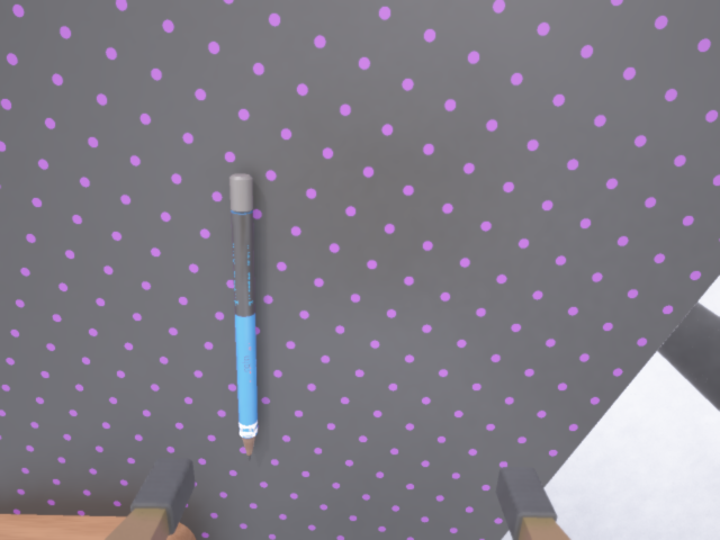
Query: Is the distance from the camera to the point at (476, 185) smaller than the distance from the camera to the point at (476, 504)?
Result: yes
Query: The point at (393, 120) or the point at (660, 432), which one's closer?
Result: point at (393, 120)
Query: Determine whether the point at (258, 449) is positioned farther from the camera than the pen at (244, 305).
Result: yes
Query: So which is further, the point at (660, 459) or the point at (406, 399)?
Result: point at (660, 459)
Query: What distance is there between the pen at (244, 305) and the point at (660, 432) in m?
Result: 1.166
